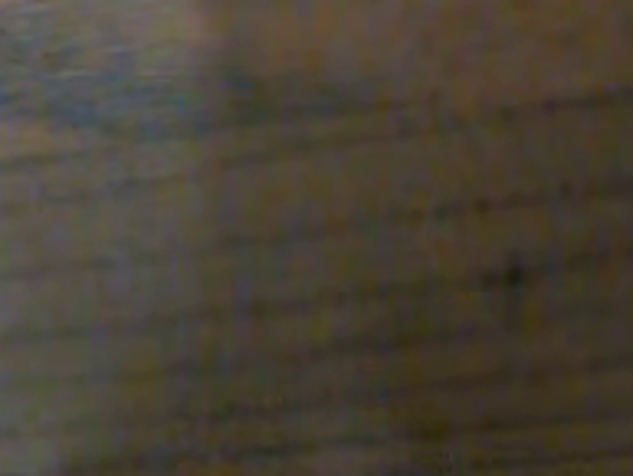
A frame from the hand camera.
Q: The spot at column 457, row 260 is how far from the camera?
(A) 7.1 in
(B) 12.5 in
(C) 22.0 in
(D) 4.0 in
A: D
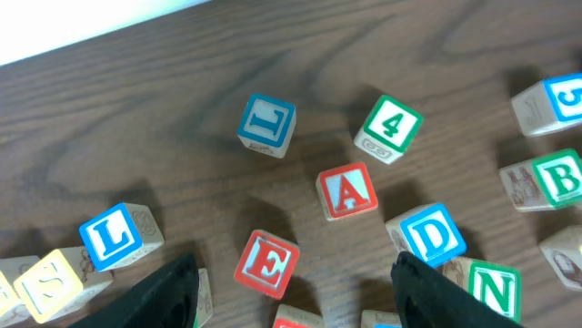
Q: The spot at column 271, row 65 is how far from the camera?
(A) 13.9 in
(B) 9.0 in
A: B
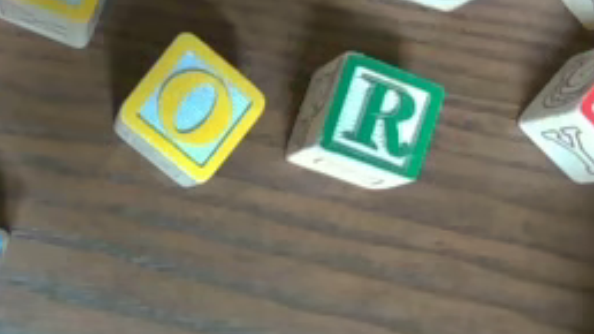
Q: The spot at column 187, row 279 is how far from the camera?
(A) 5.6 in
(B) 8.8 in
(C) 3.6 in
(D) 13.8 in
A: B
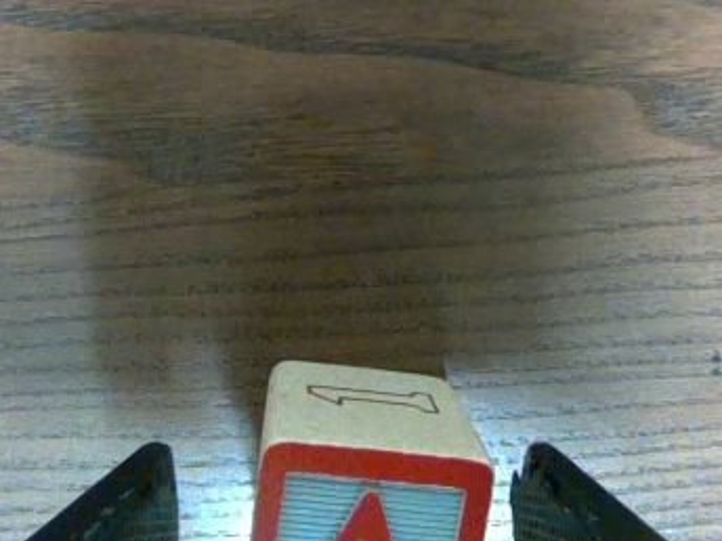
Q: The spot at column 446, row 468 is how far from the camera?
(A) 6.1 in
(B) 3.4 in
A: B
